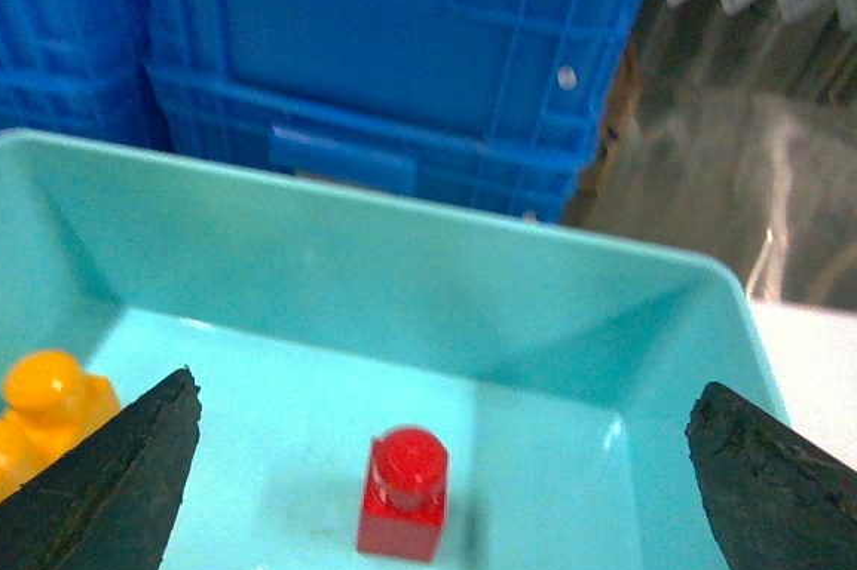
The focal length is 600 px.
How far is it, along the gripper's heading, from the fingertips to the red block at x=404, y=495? I'd say 2.3 inches.
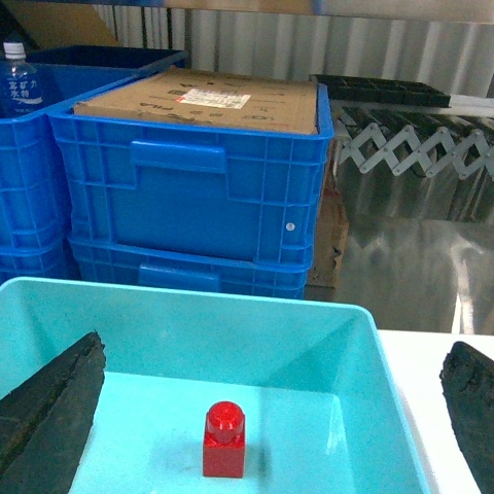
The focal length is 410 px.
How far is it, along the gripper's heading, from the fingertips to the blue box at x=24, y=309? I'd say 8.4 inches.
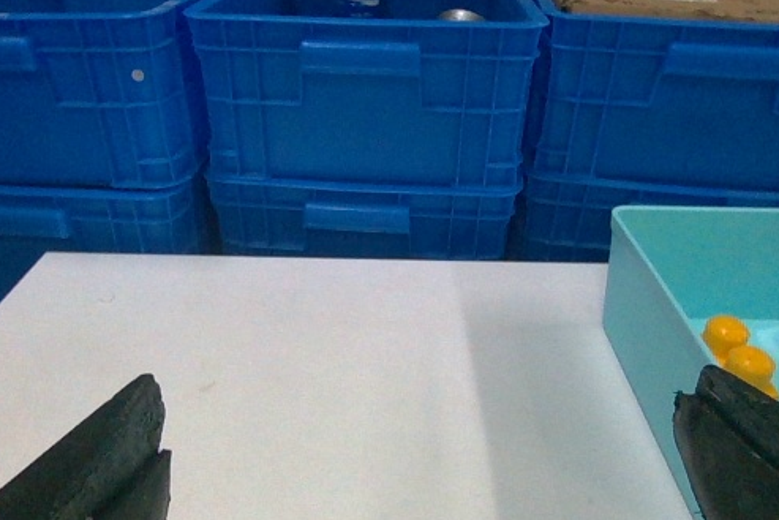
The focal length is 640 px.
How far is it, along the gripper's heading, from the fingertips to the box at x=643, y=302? I'd say 10.2 inches.
